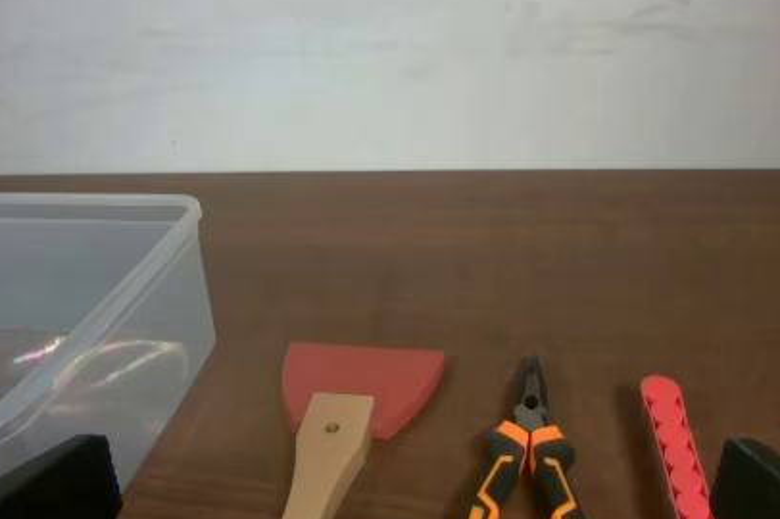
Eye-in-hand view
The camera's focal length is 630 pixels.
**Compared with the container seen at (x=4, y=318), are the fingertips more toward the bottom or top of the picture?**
Bottom

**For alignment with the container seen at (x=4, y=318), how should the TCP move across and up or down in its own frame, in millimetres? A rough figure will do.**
Left: 278 mm; down: 155 mm

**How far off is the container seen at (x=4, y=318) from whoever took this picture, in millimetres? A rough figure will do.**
423 mm

